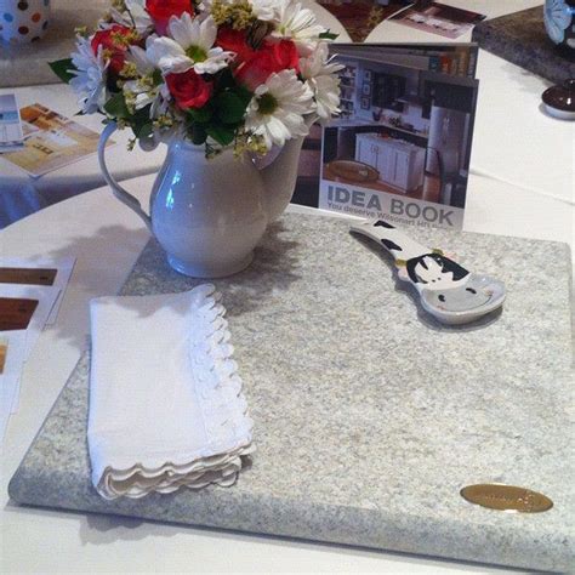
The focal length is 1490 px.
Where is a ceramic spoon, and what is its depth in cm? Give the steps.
Position in the image: (437, 277)
Edges: (353, 222), (489, 312)
Size in pixels = √((489 - 353)² + (312 - 222)²) = 163 px
Real size ≈ 17.0 cm
Distance = focal length × real size / size in pixels = 1490 × 17.0 / 163 = 155.4 cm
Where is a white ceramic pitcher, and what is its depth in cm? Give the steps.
Position in the image: (210, 204)
Edges: (123, 201), (290, 199)
Size in pixels = √((290 - 123)² + (201 - 199)²) = 167 px
Real size ≈ 17.4 cm
Distance = focal length × real size / size in pixels = 1490 × 17.4 / 167 = 155.2 cm
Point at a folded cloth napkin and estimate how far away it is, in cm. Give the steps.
Position in the image: (163, 394)
Edges: (160, 295), (168, 491)
Size in pixels = √((168 - 160)² + (491 - 295)²) = 196 px
Real size ≈ 18.3 cm
Distance = focal length × real size / size in pixels = 1490 × 18.3 / 196 = 139.1 cm
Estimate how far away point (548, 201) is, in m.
1.817
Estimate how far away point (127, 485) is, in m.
1.318
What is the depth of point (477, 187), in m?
1.845
